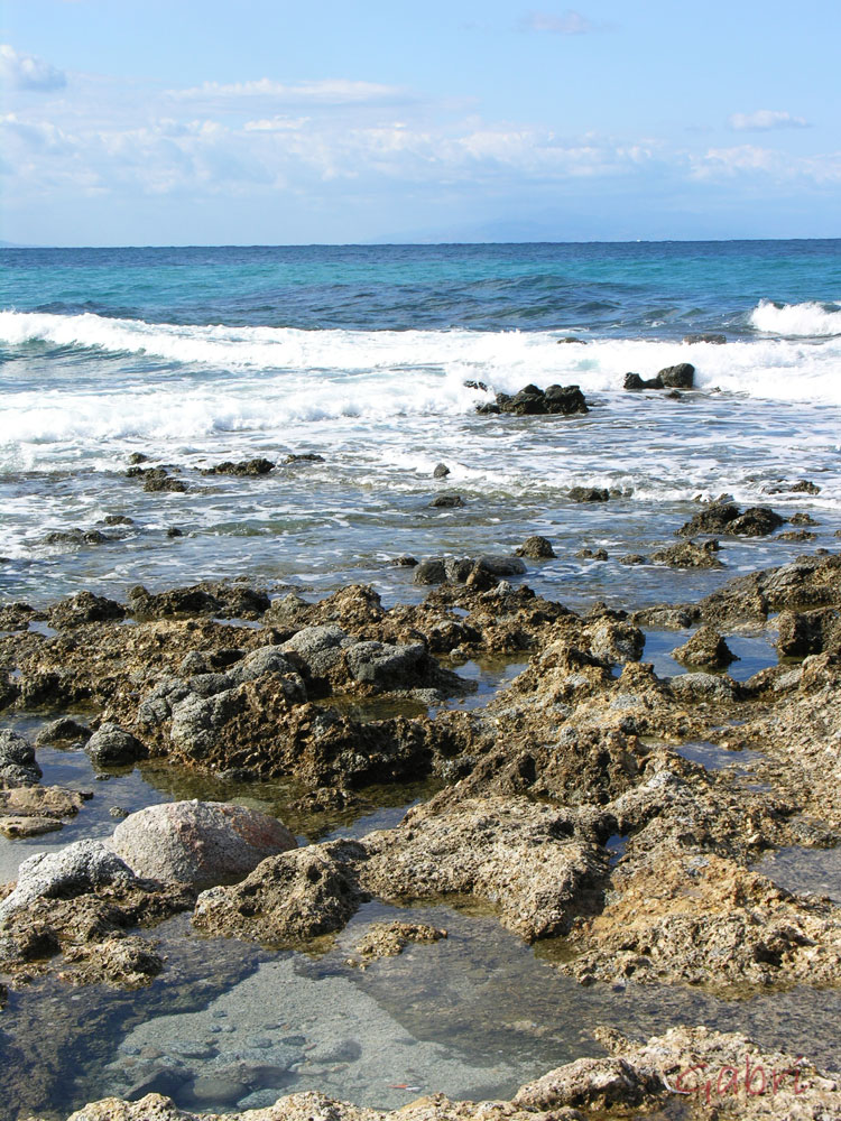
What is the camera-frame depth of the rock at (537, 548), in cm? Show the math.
Edges: (515, 551), (555, 553)
Real size across the view ≈ 35.6 cm
Apparent size = √((555 - 515)² + (553 - 551)²) = 40 px
Focal length ≈ 1140 px
Distance from the camera = focal length × real size / apparent size = 1140 × 35.6 / 40 = 1014.6 cm
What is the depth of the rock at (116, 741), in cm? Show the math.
Edges: (84, 751), (148, 751)
Real size across the view ≈ 33.9 cm
Apparent size = 148 - 84 = 64 px
Distance from the camera = focal length × real size / apparent size = 1140 × 33.9 / 64 = 603.8 cm
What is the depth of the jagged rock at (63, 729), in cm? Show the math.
Edges: (35, 737), (91, 731)
Real size across the view ≈ 32.0 cm
Apparent size = √((91 - 35)² + (737 - 731)²) = 56 px
Distance from the camera = focal length × real size / apparent size = 1140 × 32.0 / 56 = 651.4 cm
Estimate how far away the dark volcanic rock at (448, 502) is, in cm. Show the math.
Edges: (429, 504), (465, 504)
Real size across the view ≈ 39.1 cm
Apparent size = 465 - 429 = 36 px
Distance from the camera = focal length × real size / apparent size = 1140 × 39.1 / 36 = 1238.2 cm
